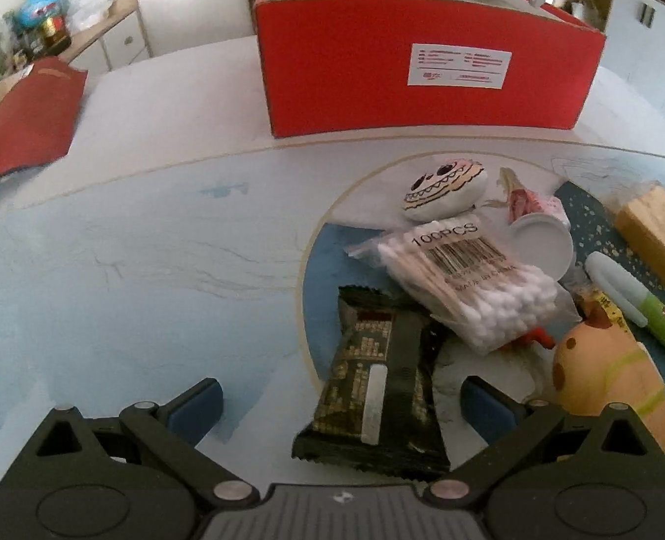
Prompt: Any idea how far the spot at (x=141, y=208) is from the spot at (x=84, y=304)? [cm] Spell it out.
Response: Eight centimetres.

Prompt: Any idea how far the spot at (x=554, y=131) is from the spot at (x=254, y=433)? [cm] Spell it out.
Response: Thirty-four centimetres.

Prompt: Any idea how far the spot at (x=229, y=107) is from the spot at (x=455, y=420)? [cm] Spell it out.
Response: Thirty centimetres.

